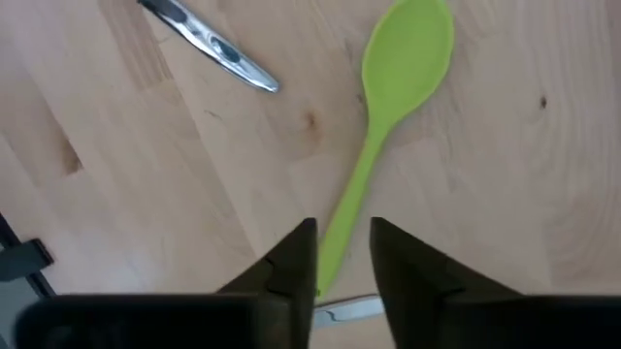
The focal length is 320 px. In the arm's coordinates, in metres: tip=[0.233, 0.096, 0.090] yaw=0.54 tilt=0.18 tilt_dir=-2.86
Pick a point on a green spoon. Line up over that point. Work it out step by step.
Green spoon: pixel (389, 126)
Going straight down, the gripper lands at: (354, 162)
Error right in the image ≈ 0.018 m
Error up in the image ≈ 0.023 m
Image right, in the arm's axes = (cos(yaw), sin(yaw)) = (cos(0.54), sin(0.54)) = (0.858, 0.514)
Image up, in the arm's axes = (-sin(yaw), cos(yaw)) = (-0.514, 0.858)
Move = error right × image right + error up × image up = 0.018 × (0.858, 0.514) + 0.023 × (-0.514, 0.858) = (0.004, 0.029) m
Goal = tip + move = (0.233, 0.096) + (0.004, 0.029) = (0.237, 0.125) m
Distance to move = √(0.004² + 0.029²) = 0.029 m
Lined up before moving (within 0.02 m)? 0.029 ≥ 0.02, so no
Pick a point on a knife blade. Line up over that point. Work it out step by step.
Knife blade: pixel (210, 44)
Going straight down, the gripper lands at: (354, 162)
Error right in the image ≈ -0.089 m
Error up in the image ≈ 0.068 m
Image right, in the arm's axes = (cos(yaw), sin(yaw)) = (cos(0.54), sin(0.54)) = (0.858, 0.514)
Image up, in the arm's axes = (-sin(yaw), cos(yaw)) = (-0.514, 0.858)
Move = error right × image right + error up × image up = -0.089 × (0.858, 0.514) + 0.068 × (-0.514, 0.858) = (-0.111, 0.013) m
Goal = tip + move = (0.233, 0.096) + (-0.111, 0.013) = (0.122, 0.109) m
Distance to move = √((-0.111)² + 0.013²) = 0.112 m
Lined up before moving (within 0.02 m)? 0.112 ≥ 0.02, so no
